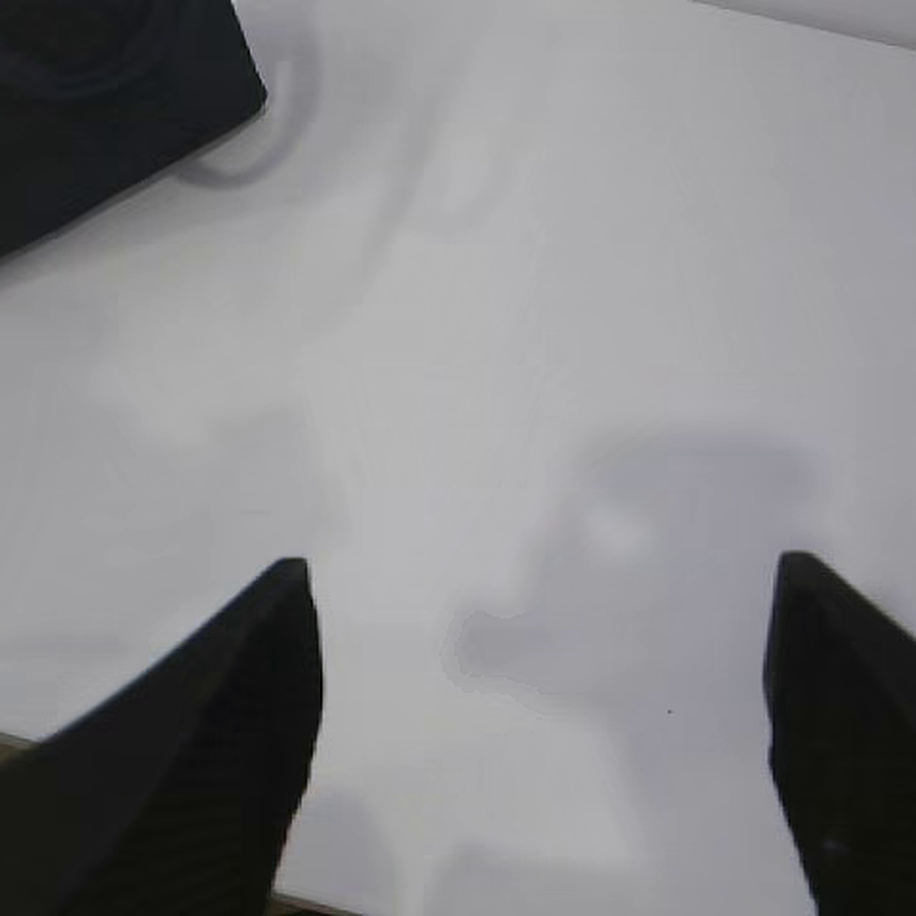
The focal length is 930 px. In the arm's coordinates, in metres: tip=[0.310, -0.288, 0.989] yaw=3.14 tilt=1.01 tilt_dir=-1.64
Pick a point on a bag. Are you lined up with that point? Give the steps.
Bag: pixel (123, 115)
Spot straight below the gripper: (457, 880)
Offset right in the picture ≈ -0.160 m
Offset up in the picture ≈ 0.307 m
Picture right, in the arm's axes = (cos(yaw), sin(yaw)) = (cos(3.14), sin(3.14)) = (-1.000, 0.002)
Picture up, in the arm's axes = (-sin(yaw), cos(yaw)) = (-0.002, -1.000)
Move = offset right × picture right + offset up × picture up = -0.160 × (-1.000, 0.002) + 0.307 × (-0.002, -1.000) = (0.159, -0.307) m
Goal = tip + move = (0.310, -0.288) + (0.159, -0.307) = (0.469, -0.595) m
Length of the move = √(0.159² + (-0.307)²) = 0.346 m
Lined up (within 0.02 m)? 0.346 ≥ 0.02, so no
